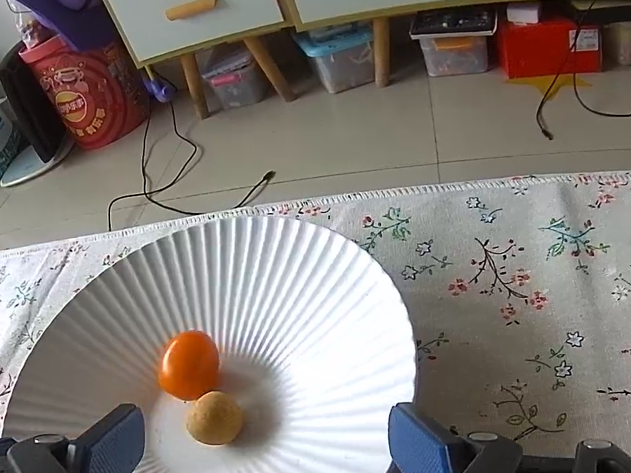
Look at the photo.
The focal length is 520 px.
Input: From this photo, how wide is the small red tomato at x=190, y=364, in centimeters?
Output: 2.9 centimeters
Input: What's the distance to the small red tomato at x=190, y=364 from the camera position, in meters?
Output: 0.248 meters
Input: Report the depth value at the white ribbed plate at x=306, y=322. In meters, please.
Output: 0.253 meters
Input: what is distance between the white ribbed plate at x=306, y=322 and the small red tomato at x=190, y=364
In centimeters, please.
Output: 6.0 centimeters
